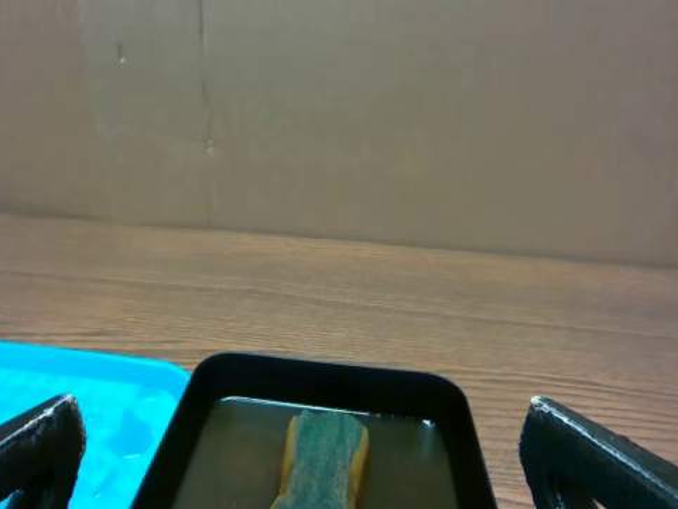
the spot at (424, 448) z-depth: 32.0 cm
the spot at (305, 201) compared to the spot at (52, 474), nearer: The spot at (52, 474)
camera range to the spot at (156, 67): 54.1 cm
